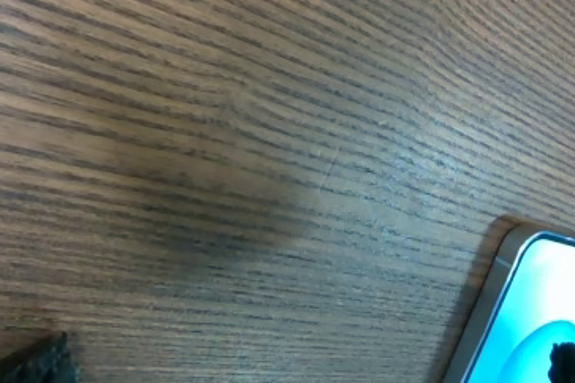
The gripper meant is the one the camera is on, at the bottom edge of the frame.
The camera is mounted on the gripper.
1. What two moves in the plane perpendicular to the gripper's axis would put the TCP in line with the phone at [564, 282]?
8 cm to the right and 2 cm down.
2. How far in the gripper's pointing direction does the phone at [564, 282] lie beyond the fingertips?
6 cm.
